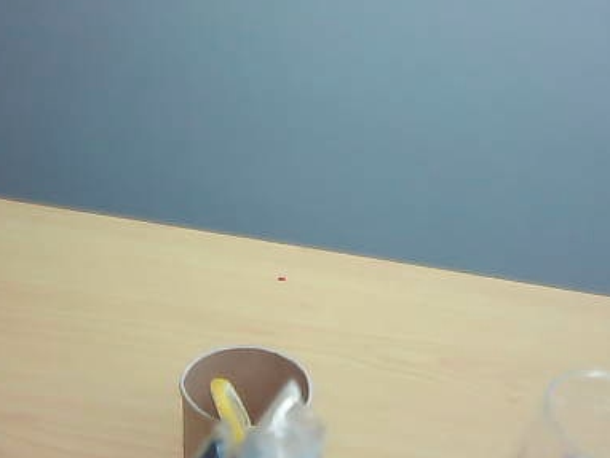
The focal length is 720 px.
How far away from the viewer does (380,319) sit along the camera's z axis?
0.696 metres

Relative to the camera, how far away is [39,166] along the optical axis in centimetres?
82.9

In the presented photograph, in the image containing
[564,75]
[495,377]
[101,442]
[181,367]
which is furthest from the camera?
[564,75]

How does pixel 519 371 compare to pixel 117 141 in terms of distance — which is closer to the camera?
pixel 519 371

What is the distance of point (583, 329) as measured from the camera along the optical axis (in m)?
0.745

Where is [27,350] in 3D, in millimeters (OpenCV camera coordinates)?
(-213, 93, 565)

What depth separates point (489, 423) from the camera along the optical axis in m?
0.579

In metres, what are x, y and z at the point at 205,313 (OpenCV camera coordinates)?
(-0.089, 0.075, 0.653)

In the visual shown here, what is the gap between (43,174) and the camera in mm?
833

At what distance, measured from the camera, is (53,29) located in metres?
0.763

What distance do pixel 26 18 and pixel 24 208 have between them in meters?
0.204

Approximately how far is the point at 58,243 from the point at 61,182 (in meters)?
0.132

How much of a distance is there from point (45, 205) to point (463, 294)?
48.7 cm

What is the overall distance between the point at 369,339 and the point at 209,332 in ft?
0.471

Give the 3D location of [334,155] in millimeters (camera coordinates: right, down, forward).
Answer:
(33, -81, 796)

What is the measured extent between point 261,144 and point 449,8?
0.806 feet

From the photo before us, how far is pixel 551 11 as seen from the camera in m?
0.717

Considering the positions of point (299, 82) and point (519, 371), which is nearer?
point (519, 371)

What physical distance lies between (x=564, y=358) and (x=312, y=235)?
300mm

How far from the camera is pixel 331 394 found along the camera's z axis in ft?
1.896

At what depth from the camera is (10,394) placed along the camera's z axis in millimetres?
516

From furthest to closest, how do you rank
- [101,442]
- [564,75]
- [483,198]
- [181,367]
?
[483,198] → [564,75] → [181,367] → [101,442]
